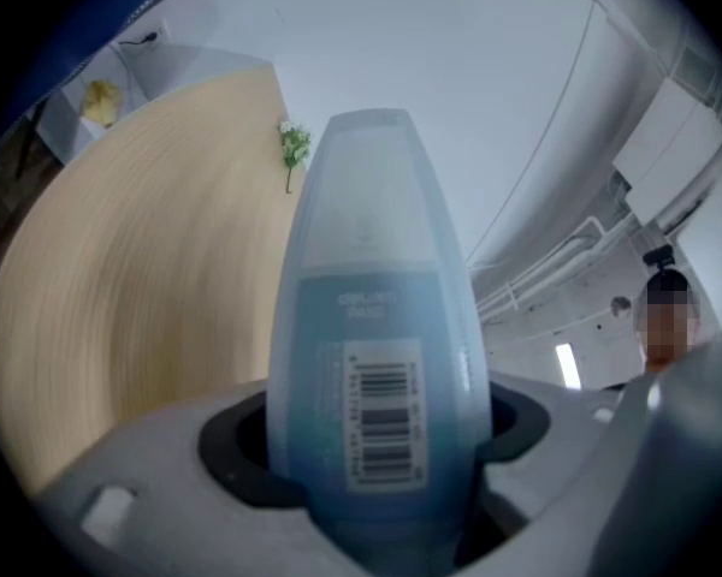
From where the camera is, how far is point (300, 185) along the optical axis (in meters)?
0.642

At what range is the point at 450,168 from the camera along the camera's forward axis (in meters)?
0.880

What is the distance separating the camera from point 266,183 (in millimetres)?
407

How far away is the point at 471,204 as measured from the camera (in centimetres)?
112.7

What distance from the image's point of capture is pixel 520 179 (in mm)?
882

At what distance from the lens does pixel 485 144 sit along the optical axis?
2.371 feet

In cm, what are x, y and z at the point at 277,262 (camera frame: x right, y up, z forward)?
(-20.0, 6.1, 41.4)

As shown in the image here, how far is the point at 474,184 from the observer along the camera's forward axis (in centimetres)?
96.8

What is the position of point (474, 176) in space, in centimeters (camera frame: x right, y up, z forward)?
(71.4, 71.7, 91.3)

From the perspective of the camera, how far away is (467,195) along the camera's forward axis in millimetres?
1052

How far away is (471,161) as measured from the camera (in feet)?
2.715
